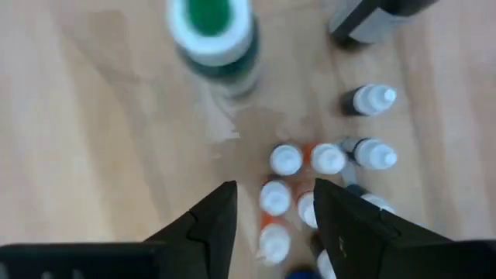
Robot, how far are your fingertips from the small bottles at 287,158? 6 centimeters.
